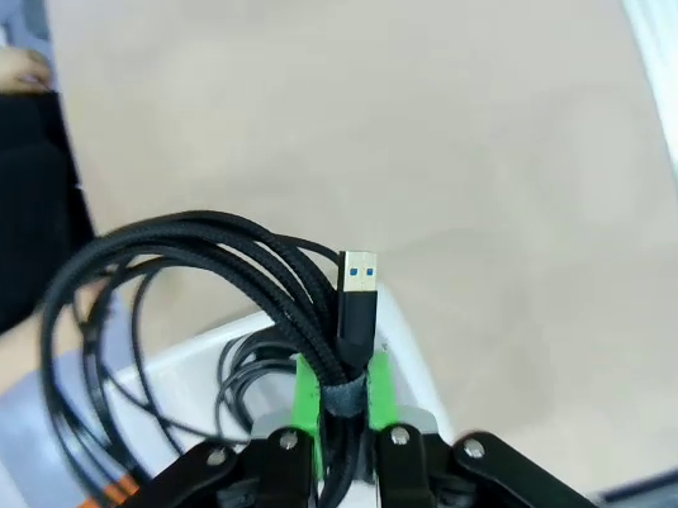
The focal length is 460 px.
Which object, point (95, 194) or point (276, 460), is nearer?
point (276, 460)

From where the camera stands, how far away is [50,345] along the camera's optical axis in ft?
0.496

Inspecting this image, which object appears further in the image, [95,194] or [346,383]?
[95,194]

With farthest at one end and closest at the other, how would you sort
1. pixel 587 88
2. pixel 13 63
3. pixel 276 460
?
1. pixel 13 63
2. pixel 587 88
3. pixel 276 460

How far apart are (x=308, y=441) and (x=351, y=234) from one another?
320 millimetres

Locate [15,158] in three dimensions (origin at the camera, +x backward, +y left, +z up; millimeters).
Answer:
(-501, 431, 130)

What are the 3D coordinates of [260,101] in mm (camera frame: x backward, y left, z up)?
(-415, 74, 143)

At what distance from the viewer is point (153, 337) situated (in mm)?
503

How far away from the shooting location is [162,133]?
446 millimetres

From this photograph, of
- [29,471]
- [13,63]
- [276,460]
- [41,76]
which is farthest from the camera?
[29,471]

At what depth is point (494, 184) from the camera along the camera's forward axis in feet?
1.242

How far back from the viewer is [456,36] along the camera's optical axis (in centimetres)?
36.0

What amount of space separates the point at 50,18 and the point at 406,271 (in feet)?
1.773

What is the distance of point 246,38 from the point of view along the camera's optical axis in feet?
1.328

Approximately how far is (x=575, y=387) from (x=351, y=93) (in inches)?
13.74

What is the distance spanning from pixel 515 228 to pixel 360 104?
17.4cm

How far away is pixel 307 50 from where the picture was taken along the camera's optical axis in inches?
15.49

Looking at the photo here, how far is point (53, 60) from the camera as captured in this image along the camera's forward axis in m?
0.466

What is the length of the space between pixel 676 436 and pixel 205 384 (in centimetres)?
52.7

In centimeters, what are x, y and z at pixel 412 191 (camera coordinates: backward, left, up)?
(-39.8, -6.4, 5.5)

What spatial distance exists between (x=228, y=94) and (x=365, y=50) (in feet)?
0.452

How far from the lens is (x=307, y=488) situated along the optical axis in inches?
3.50
